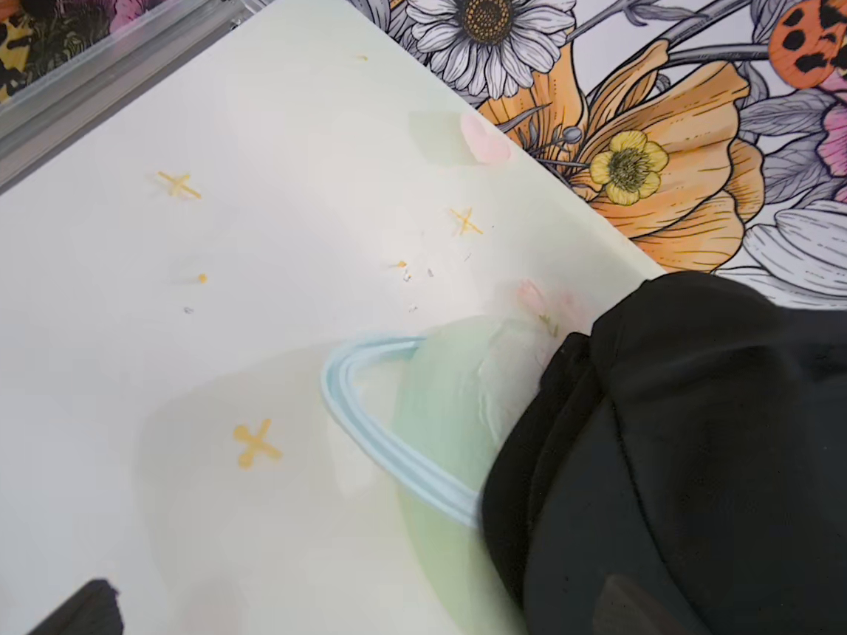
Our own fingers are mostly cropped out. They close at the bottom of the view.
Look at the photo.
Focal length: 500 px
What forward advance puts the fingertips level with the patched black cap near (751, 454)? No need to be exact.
Roughly 10 cm.
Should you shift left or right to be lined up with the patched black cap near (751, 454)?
Right, that's it.
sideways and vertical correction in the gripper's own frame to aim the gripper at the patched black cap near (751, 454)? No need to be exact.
You'd move 16 cm right and 5 cm down.
